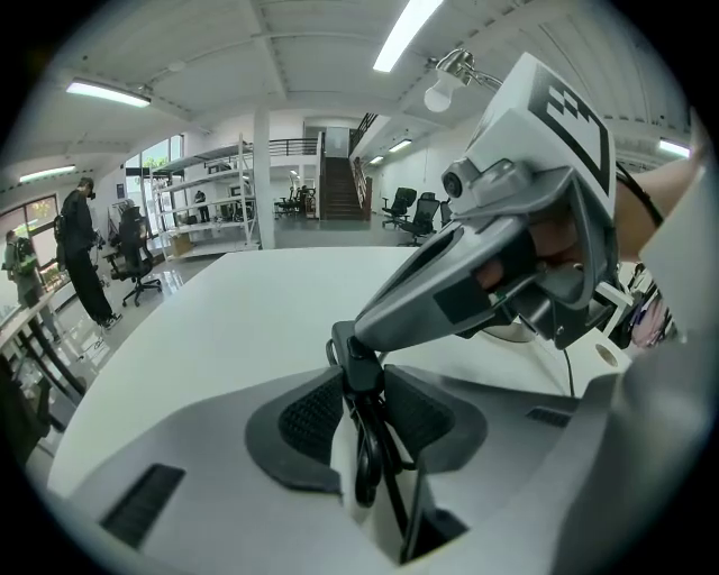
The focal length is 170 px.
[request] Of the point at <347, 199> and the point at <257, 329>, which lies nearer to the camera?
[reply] Pretty sure it's the point at <257, 329>.
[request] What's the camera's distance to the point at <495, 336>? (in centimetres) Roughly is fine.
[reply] 17 cm, roughly.
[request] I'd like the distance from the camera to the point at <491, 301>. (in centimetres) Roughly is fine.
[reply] Estimated at 7 cm.
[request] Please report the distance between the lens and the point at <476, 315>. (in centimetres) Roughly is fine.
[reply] I'd say 8 cm.
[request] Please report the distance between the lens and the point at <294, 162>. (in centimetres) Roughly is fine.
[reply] That's 553 cm.
